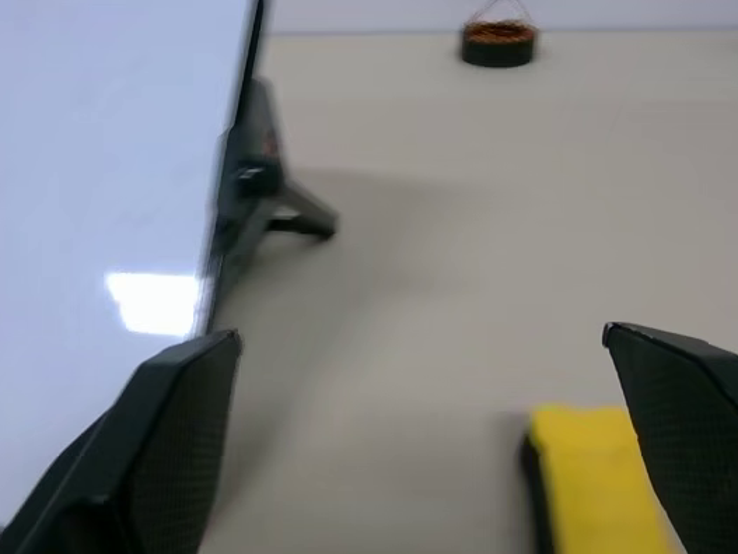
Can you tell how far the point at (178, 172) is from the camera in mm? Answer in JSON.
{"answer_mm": 196}
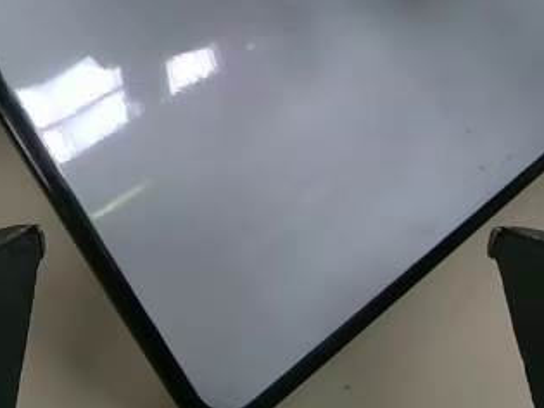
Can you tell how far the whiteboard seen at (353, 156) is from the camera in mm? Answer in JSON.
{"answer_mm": 187}
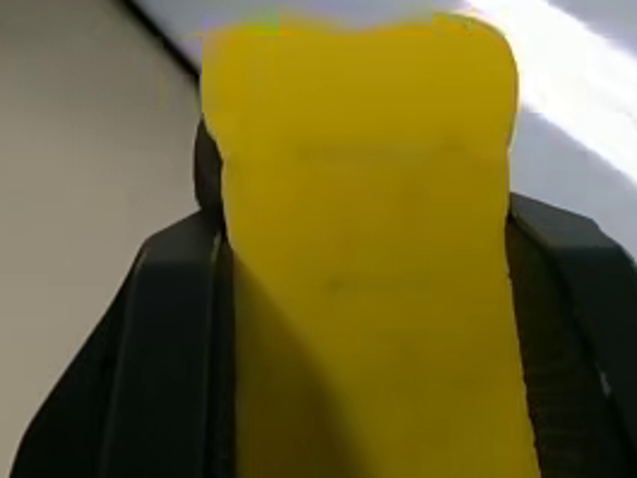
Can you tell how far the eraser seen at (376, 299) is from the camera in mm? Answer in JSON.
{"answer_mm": 85}
